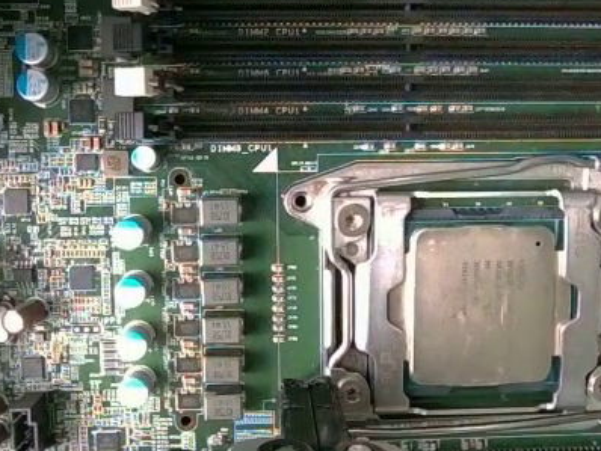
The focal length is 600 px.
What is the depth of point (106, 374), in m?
0.164
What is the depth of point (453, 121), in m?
0.160
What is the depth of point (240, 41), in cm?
15.7
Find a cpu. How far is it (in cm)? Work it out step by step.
Position in the image: (486, 303)
Endpoints: (480, 225), (480, 385)
Span in pixels = 385 - 225 = 160 px
Actual span ≈ 4.3 cm
Depth = focal length · actual span / span in pixels = 600 · 4.3 / 160 = 16.1 cm
